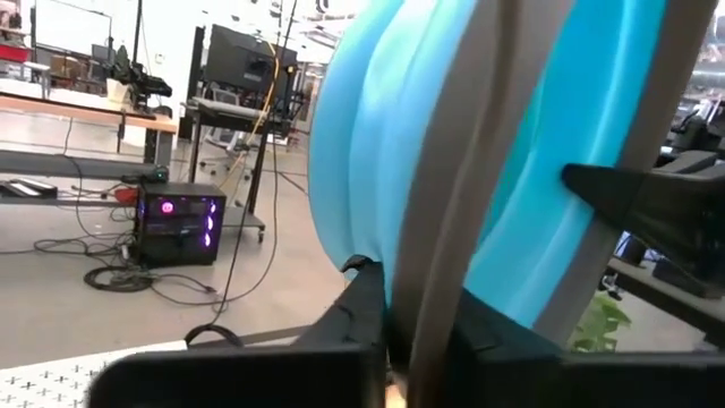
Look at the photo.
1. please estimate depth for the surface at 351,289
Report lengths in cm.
8.4
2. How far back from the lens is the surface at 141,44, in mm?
2708
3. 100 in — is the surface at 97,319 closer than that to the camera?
Yes
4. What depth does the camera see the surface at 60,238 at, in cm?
224.5
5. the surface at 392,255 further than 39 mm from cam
Yes
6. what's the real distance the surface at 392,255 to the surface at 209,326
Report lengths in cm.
165.0
